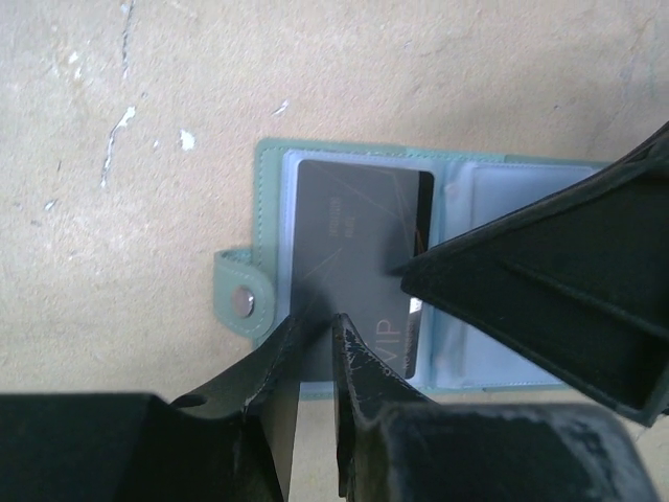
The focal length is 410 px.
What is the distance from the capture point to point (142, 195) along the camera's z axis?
0.149m

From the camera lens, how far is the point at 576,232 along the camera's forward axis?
11.2cm

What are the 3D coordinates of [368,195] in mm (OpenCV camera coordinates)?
(11, -23, 155)

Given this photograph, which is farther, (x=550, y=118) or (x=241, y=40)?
(x=550, y=118)

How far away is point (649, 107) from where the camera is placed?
0.181 metres

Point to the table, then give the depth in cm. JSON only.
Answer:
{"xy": [127, 263], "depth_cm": 15.0}

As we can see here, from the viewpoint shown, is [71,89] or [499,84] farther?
[499,84]

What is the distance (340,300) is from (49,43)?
135mm

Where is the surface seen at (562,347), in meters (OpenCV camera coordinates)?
(0.065, 0.027, 0.118)

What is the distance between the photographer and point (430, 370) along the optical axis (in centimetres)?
16.9

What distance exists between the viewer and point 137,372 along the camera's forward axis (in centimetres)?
15.6

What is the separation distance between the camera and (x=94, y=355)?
15.3 centimetres

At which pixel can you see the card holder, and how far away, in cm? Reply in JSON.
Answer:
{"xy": [270, 209], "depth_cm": 15.7}

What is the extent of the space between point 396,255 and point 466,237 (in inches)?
1.36

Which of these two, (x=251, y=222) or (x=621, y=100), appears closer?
(x=251, y=222)

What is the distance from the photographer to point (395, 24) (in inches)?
6.17

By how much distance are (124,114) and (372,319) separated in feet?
0.390

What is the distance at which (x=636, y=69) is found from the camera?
0.582 ft

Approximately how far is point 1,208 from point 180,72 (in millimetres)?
79
